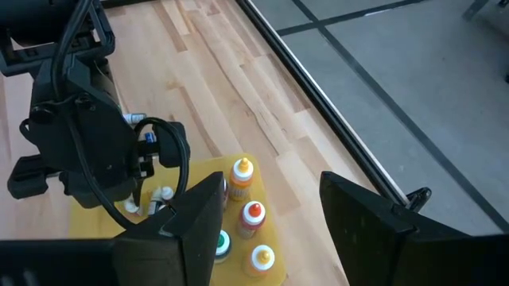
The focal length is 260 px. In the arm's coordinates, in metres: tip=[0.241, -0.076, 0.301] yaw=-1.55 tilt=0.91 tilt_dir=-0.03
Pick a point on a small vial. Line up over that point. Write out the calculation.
Small vial: at (258, 262)
Spot straight below the gripper: (249, 257)
Gap right in the image: about 0.011 m
Gap up in the image: about -0.005 m
Image right, in the arm's axes = (cos(yaw), sin(yaw)) = (cos(-1.55), sin(-1.55)) = (0.021, -1.000)
Image up, in the arm's axes = (-sin(yaw), cos(yaw)) = (1.000, 0.021)
Move = gap right * image right + gap up * image up = 0.011 * (0.021, -1.000) + (-0.005) * (1.000, 0.021) = (-0.005, -0.011) m
Target = tip + move = (0.241, -0.076) + (-0.005, -0.011) = (0.236, -0.087) m
Distance to move = sqrt((-0.005)^2 + (-0.011)^2) = 0.012 m
Lined up already (within 0.02 m)? 0.012 < 0.02, so yes
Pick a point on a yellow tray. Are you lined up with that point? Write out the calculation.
Yellow tray: at (92, 225)
Spot straight below the gripper: (249, 257)
Gap right in the image: about -0.229 m
Gap up in the image: about 0.052 m
Image right, in the arm's axes = (cos(yaw), sin(yaw)) = (cos(-1.55), sin(-1.55)) = (0.021, -1.000)
Image up, in the arm's axes = (-sin(yaw), cos(yaw)) = (1.000, 0.021)
Move = gap right * image right + gap up * image up = -0.229 * (0.021, -1.000) + 0.052 * (1.000, 0.021) = (0.047, 0.230) m
Target = tip + move = (0.241, -0.076) + (0.047, 0.230) = (0.288, 0.154) m
Distance to move = sqrt(0.047^2 + 0.230^2) = 0.235 m
Lined up (within 0.02 m)? 0.235 >= 0.02, so no
